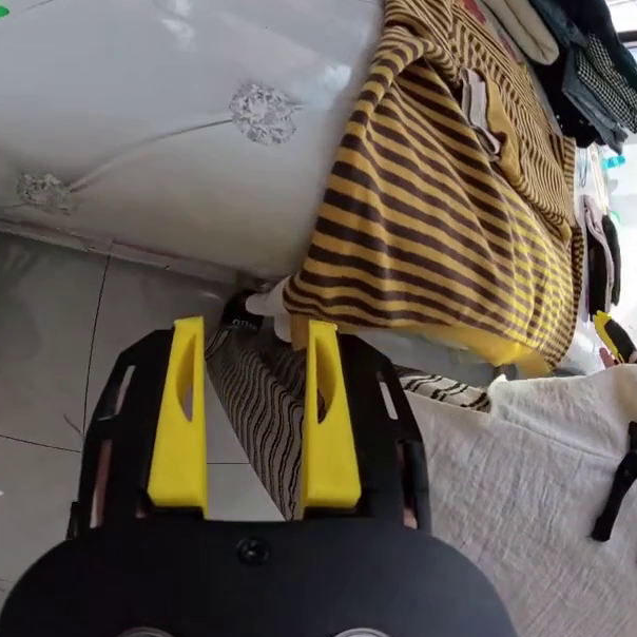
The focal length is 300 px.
Q: the spot at pixel <345, 526> further than 39 millimetres from cam
Yes or no?
A: yes
Q: Which one is closer up, the spot at pixel <346, 471> or the spot at pixel <374, 566>?
A: the spot at pixel <374, 566>
Q: Checking: how far is the spot at pixel <303, 553> from my camera right now in mm?
A: ~46 millimetres
Q: Next, the distance between the spot at pixel <160, 540> and the spot at pixel <332, 558>. (Unit: mm)
A: ~33 millimetres
Q: Estimate depth: the spot at pixel <347, 504>. (Unit: mm)
A: ~63 millimetres
Q: distance from camera to the spot at pixel <160, 540> in mm?
A: ~41 millimetres
Q: Distance from the spot at pixel <374, 566> to the spot at pixel <346, 471> in mm?
A: ~26 millimetres
